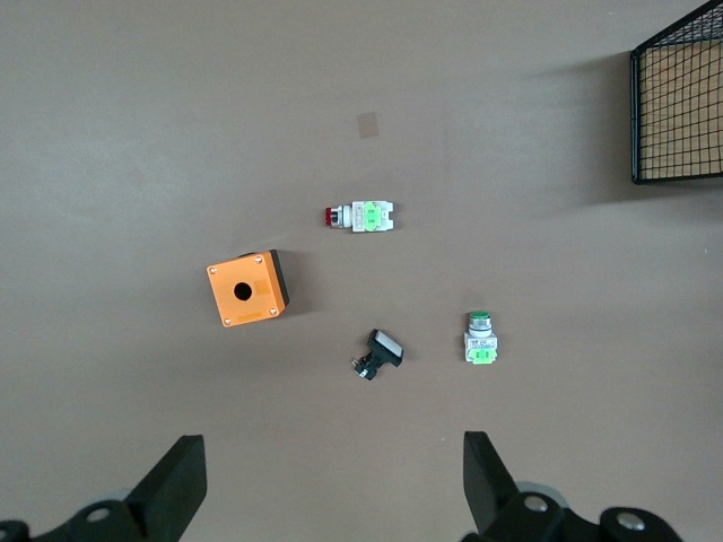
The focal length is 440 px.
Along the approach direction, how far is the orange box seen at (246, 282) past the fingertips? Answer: Approx. 35.3 centimetres.
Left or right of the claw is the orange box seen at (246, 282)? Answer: Left.
